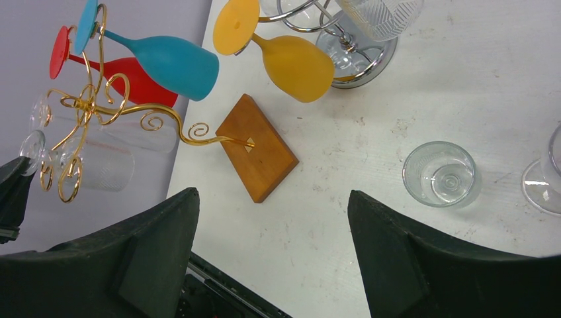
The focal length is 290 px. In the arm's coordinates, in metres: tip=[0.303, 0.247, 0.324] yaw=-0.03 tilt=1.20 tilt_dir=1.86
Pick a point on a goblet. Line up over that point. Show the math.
Goblet: at (536, 172)
Where the gripper would land: (421, 210)
Gap right in the image ≈ 0.126 m
Gap up in the image ≈ 0.040 m
Image right, in the arm's axes = (cos(yaw), sin(yaw)) = (cos(-0.03), sin(-0.03)) = (1.000, -0.030)
Image up, in the arm's axes = (-sin(yaw), cos(yaw)) = (0.030, 1.000)
Move = gap right × image right + gap up × image up = 0.126 × (1.000, -0.030) + 0.040 × (0.030, 1.000) = (0.127, 0.036) m
New position = tip + move = (0.303, 0.247) + (0.127, 0.036) = (0.430, 0.283) m
Length of the move = √(0.127² + 0.036²) = 0.132 m
Lined up before the move (within 0.02 m)? 0.132 ≥ 0.02, so no
